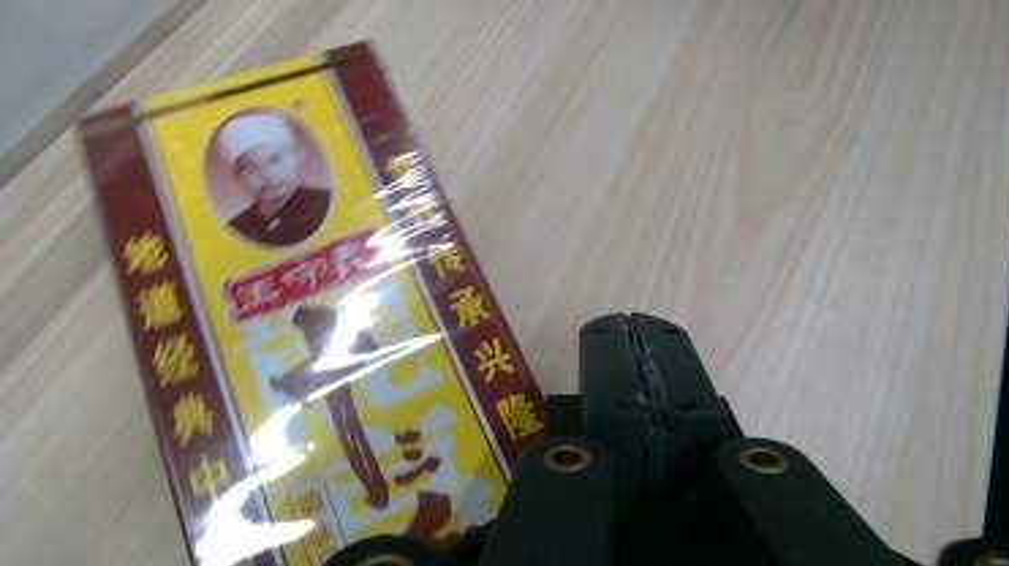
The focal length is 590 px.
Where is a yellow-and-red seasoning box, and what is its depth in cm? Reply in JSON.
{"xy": [305, 355], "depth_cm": 9.9}
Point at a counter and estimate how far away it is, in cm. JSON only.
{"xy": [760, 175], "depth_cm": 15.6}
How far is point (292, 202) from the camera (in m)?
0.11
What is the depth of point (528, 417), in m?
0.09
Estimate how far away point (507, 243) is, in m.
0.14
